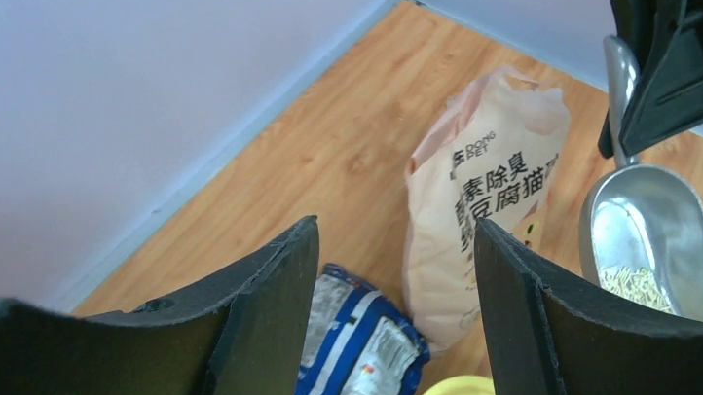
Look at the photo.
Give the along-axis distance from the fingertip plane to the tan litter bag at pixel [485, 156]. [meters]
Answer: approximately 0.156 meters
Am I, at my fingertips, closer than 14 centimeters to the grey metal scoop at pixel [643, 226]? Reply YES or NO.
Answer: NO
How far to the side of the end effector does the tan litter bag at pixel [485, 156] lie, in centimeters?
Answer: right: 7.2 centimeters
